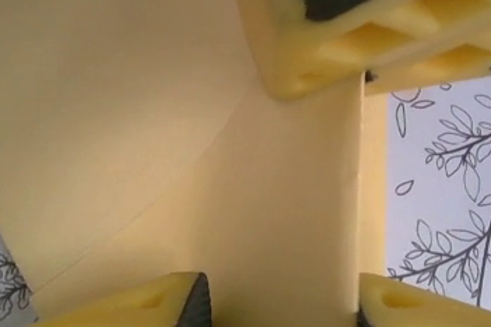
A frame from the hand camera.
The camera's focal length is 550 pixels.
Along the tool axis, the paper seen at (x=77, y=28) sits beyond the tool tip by 0.056 m.
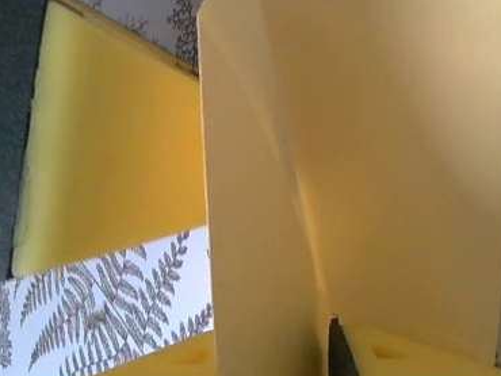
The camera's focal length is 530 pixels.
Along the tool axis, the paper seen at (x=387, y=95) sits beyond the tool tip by 0.023 m.
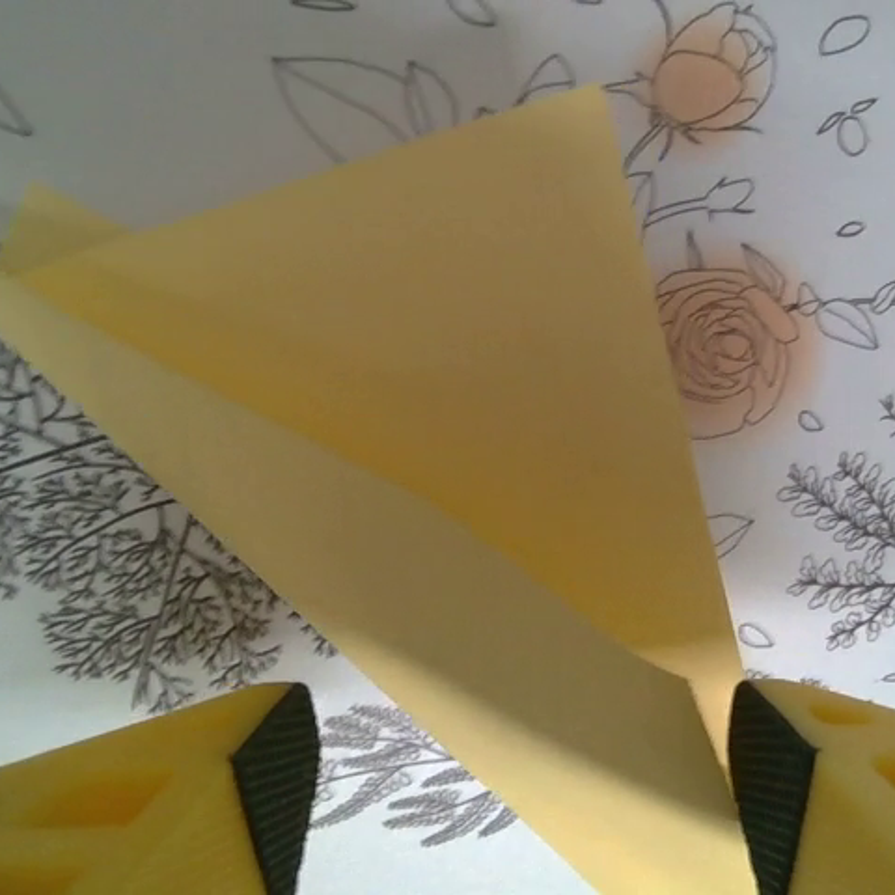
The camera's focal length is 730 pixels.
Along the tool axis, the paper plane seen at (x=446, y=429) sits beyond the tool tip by 0.027 m.
